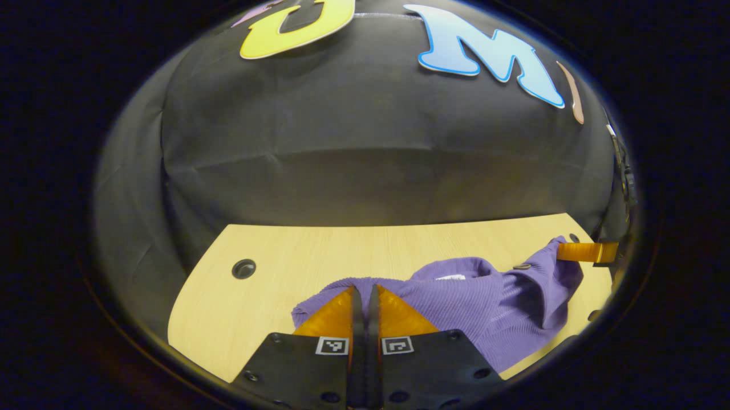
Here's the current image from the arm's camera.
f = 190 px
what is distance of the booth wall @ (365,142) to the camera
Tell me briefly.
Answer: The depth is 311 mm.
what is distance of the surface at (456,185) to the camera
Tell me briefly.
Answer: The depth is 342 mm.
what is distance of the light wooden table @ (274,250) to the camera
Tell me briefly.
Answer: The depth is 331 mm.
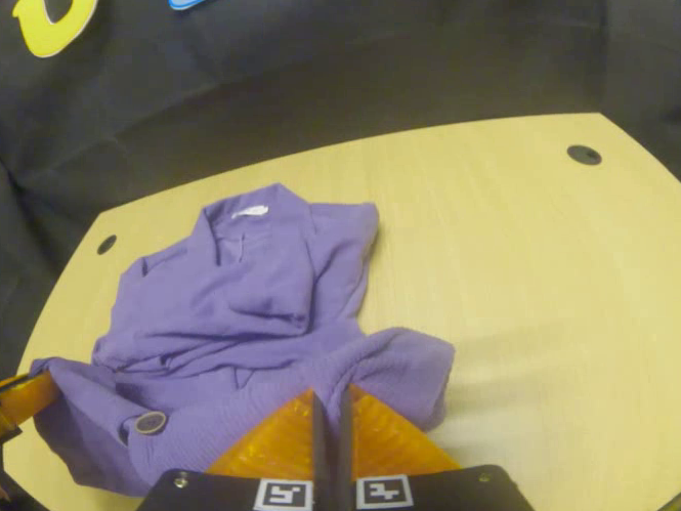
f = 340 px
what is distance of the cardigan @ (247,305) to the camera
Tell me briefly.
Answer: The depth is 262 mm.
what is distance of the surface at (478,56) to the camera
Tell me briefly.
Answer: The depth is 385 mm.
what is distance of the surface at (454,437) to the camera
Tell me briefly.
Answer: The depth is 201 mm.
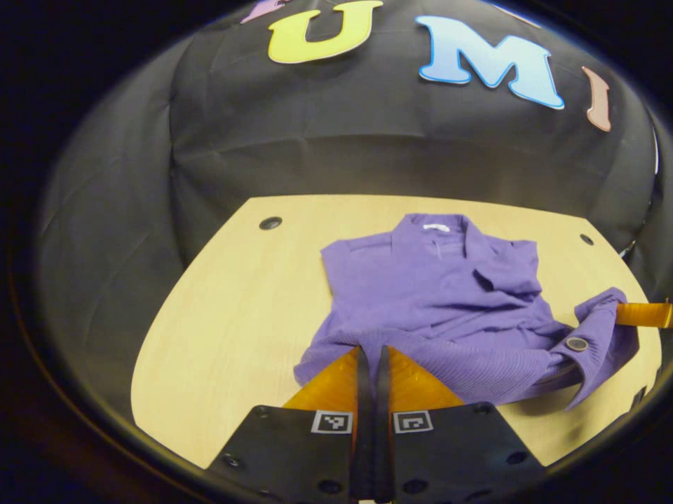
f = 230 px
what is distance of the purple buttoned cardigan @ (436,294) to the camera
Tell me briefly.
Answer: The depth is 269 mm.
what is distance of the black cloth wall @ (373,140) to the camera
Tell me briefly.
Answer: The depth is 494 mm.
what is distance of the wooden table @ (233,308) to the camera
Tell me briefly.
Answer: The depth is 329 mm.
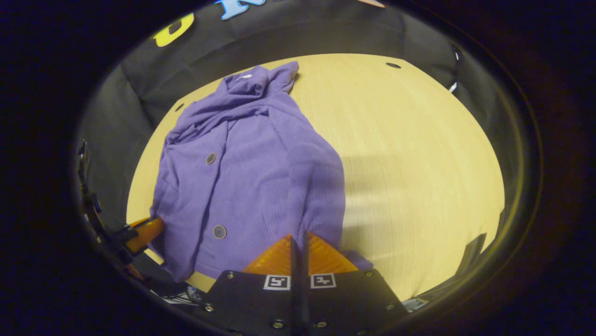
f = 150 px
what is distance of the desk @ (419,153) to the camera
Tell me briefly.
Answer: The depth is 163 mm.
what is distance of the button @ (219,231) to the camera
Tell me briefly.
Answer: The depth is 162 mm.
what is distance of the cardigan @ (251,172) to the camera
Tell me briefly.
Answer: The depth is 194 mm.
